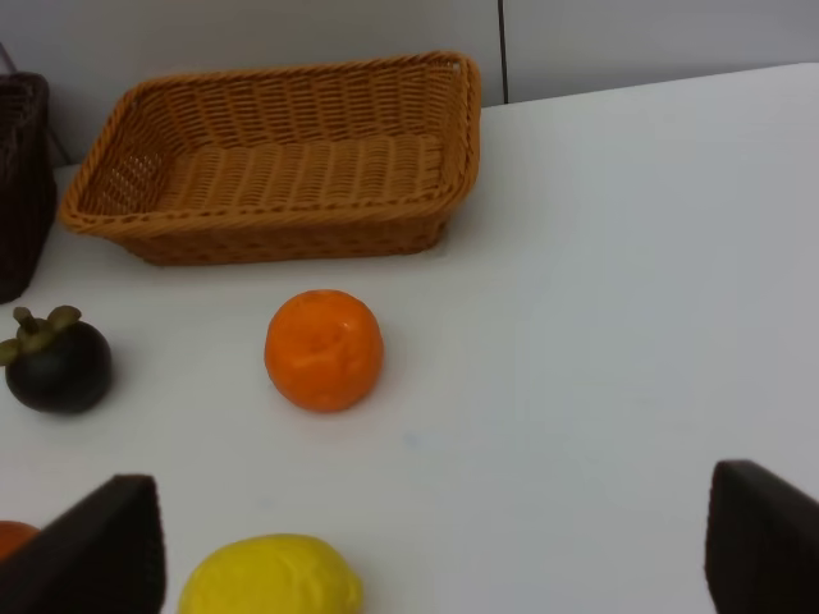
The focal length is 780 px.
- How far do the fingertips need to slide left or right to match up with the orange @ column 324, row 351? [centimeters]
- left by 4.4 cm
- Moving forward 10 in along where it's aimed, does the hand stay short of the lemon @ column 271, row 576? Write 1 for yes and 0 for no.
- 0
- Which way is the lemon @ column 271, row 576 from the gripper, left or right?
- left
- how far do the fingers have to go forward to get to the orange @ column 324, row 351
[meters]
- 0.303 m
